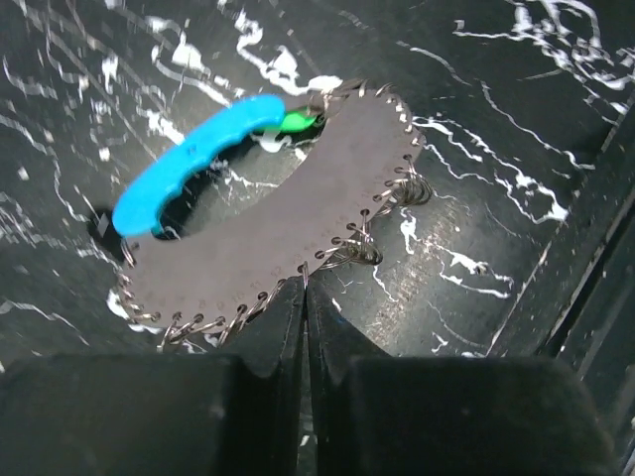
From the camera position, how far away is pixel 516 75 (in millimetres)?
251

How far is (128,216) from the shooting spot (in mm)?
194

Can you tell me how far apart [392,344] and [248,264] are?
10.8 centimetres

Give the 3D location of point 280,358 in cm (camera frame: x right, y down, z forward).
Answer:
(-0.6, 2.2, 7.4)

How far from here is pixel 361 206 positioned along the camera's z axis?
0.563 feet

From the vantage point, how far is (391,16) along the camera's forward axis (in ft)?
0.831

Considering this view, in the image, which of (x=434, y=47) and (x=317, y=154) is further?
(x=434, y=47)

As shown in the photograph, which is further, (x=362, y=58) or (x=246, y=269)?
(x=362, y=58)

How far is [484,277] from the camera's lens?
0.233m

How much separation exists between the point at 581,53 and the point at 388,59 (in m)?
0.131

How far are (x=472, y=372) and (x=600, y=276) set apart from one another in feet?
0.871

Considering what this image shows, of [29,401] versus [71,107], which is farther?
[71,107]

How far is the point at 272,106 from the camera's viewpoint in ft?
0.731

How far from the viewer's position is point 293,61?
9.69 inches

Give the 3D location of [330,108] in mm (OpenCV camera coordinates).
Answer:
(11, -72, 212)

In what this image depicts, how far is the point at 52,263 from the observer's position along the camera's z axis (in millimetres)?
224

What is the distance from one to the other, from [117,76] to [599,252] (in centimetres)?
32.2
